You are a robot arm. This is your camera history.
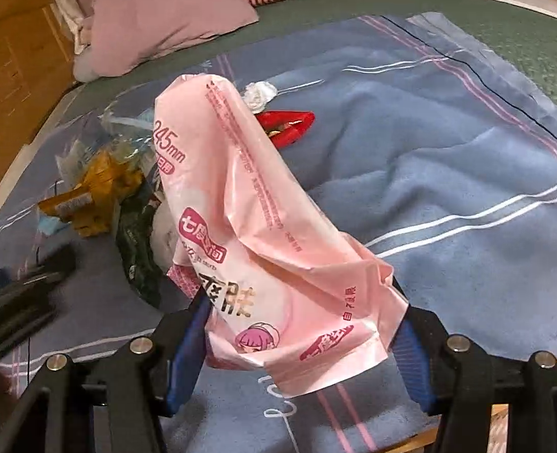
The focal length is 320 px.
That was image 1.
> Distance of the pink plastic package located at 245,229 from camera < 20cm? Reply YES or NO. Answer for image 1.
YES
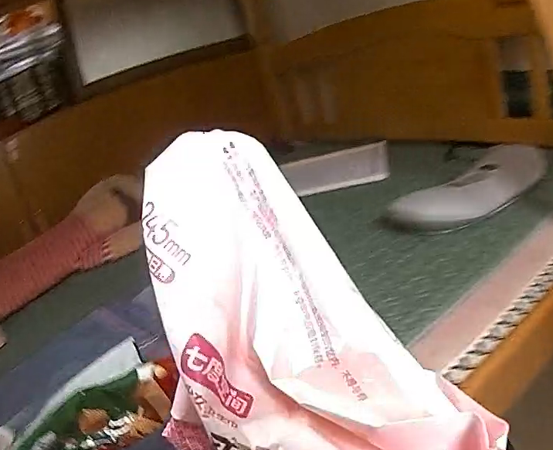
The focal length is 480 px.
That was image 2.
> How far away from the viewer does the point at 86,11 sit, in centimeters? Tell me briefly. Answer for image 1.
Depth: 79.3cm.
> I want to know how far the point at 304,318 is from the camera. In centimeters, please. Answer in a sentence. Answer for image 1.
That's 10.8cm.
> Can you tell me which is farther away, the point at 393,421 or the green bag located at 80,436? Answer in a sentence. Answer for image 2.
It would be the green bag located at 80,436.
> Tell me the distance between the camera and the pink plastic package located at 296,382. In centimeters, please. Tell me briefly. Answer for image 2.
Close to 10.2cm.
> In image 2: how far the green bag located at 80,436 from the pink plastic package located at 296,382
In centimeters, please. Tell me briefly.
approx 14.2cm
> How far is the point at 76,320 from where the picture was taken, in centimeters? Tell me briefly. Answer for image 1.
Maybe 27.2cm.
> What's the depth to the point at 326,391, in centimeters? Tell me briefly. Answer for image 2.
Approximately 10.1cm.
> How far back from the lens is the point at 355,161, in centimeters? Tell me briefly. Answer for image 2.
142.1cm, roughly.
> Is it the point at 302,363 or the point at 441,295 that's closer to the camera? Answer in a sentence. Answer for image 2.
The point at 302,363 is in front.
